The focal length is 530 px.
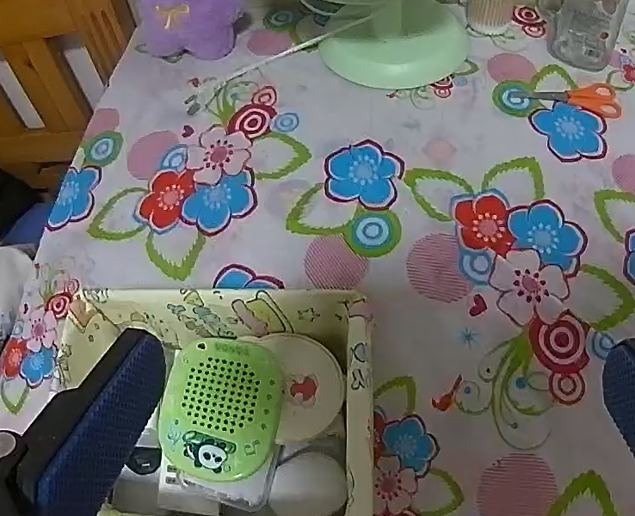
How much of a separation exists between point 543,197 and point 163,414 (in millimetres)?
360

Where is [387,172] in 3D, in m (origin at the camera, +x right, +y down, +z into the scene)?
(0.064, -0.078, 0.478)

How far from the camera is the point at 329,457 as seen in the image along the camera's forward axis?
33.3 cm

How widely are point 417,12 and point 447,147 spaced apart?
0.657 ft

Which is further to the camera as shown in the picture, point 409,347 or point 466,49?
point 466,49

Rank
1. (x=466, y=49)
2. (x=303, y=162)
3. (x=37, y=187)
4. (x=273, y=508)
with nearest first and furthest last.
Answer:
1. (x=273, y=508)
2. (x=303, y=162)
3. (x=466, y=49)
4. (x=37, y=187)

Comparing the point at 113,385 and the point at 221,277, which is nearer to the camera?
the point at 113,385

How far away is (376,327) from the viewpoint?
403mm

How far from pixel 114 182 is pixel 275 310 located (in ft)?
0.92

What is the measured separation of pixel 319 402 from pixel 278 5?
0.53 m

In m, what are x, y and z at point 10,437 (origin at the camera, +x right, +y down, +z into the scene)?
(-0.054, 0.033, 0.078)

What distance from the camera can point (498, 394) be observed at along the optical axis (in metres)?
0.36

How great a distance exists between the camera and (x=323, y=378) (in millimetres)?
330

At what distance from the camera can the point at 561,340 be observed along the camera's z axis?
0.38 m

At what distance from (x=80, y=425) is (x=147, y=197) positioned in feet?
1.44

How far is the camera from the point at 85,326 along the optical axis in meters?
0.34

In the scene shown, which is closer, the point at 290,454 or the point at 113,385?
the point at 113,385

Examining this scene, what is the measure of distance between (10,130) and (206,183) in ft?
1.94

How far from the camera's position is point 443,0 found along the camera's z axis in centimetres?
60.5

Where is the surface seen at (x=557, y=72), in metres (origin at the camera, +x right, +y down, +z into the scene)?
(0.269, -0.205, 0.523)

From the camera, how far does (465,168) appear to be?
471mm

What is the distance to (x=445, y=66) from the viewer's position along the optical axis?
53.4 centimetres

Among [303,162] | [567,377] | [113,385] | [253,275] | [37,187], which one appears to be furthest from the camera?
[37,187]
